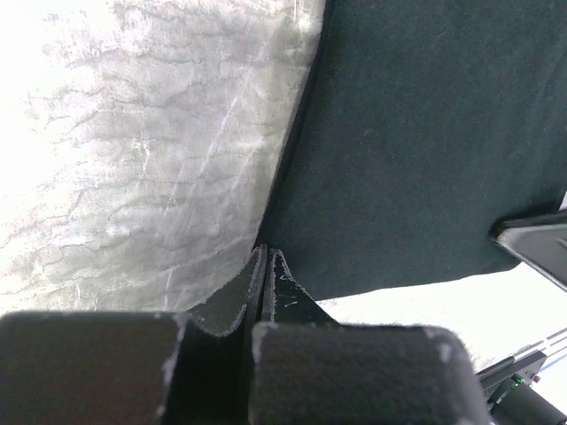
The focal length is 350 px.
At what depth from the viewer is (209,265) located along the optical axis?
0.474 feet

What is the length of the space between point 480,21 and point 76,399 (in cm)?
18.7

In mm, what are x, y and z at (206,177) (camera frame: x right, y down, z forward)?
(-28, -14, 127)

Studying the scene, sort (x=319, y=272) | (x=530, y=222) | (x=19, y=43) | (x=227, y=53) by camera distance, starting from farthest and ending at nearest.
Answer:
(x=530, y=222) > (x=319, y=272) > (x=227, y=53) > (x=19, y=43)

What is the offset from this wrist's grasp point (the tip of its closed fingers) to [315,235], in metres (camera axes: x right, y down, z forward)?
(0.022, -0.008, 0.013)

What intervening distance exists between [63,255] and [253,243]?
7.1cm

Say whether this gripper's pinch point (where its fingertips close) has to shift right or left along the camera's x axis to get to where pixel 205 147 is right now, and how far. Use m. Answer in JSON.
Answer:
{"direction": "left", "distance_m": 0.021}

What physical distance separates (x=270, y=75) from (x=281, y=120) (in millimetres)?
17

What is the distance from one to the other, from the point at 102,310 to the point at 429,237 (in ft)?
0.566

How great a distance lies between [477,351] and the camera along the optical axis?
355 mm

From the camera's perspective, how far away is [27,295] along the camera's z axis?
114mm

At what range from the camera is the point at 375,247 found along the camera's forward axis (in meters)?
0.185

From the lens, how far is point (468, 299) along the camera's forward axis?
287 millimetres

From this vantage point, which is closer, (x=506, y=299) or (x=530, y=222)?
(x=530, y=222)

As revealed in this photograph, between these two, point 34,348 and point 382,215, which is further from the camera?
point 382,215

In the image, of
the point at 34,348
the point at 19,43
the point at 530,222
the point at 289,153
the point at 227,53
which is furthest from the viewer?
the point at 530,222

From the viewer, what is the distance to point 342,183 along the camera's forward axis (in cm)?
15.5

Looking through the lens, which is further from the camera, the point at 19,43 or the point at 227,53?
the point at 227,53

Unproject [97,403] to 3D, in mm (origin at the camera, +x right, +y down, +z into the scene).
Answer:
(-16, 16, 29)

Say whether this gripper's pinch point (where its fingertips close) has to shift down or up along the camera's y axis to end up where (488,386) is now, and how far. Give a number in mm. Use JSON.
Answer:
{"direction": "down", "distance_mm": 183}

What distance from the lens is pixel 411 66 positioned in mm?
144

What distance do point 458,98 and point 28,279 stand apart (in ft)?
0.626

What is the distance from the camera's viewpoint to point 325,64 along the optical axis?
0.418ft

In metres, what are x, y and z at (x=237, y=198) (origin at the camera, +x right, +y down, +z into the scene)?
(-0.018, -0.006, 0.138)

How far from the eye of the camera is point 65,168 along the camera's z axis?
104 millimetres

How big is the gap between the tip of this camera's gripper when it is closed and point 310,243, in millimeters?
24
